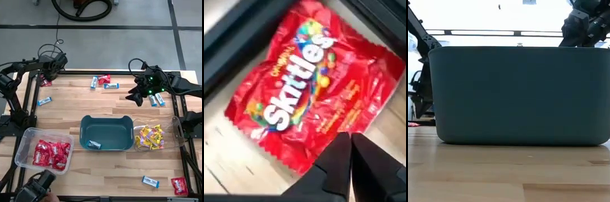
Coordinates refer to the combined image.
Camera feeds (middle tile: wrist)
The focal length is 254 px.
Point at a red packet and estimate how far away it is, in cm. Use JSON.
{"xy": [315, 83], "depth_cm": 13.3}
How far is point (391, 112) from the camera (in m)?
0.14
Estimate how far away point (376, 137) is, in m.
0.14
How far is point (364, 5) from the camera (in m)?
0.12
